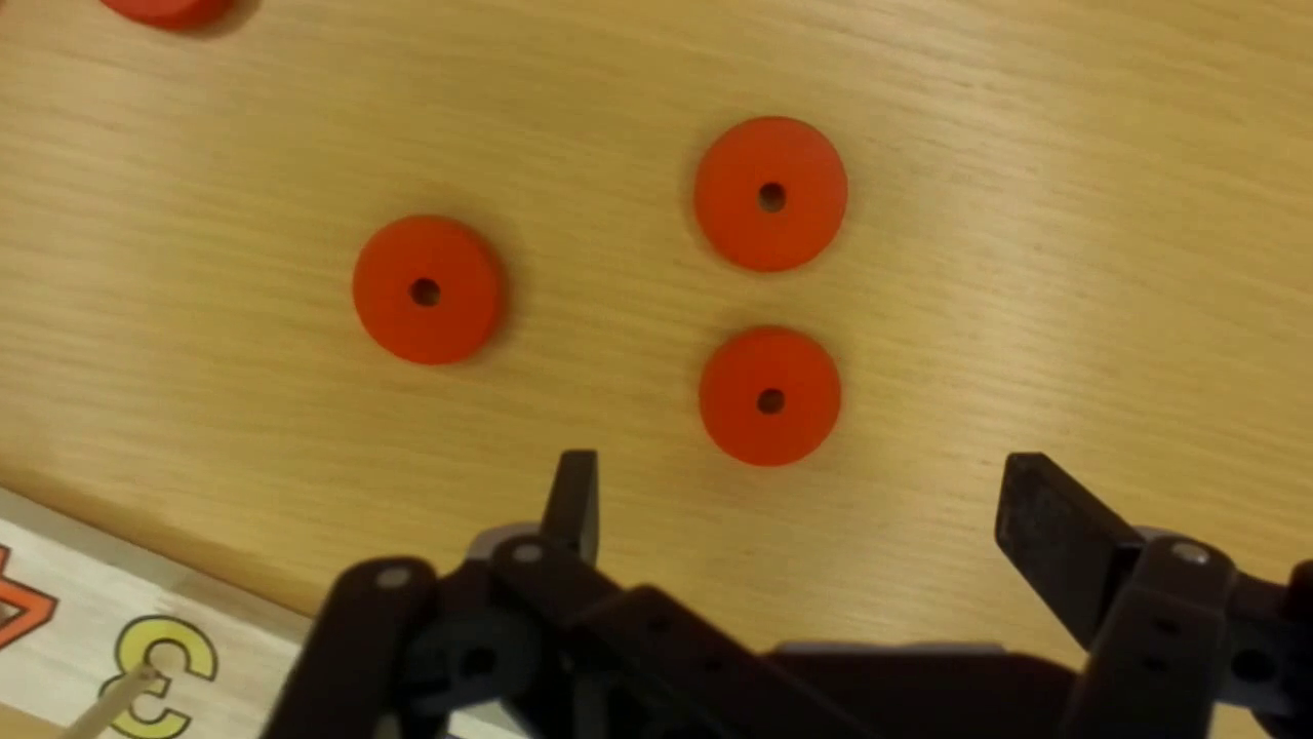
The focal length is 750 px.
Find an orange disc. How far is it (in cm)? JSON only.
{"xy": [767, 393], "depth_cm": 19.8}
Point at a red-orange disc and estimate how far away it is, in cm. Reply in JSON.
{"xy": [772, 178], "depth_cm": 18.2}
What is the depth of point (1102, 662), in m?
0.085
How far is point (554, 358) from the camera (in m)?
0.201
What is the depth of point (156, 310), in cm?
19.5
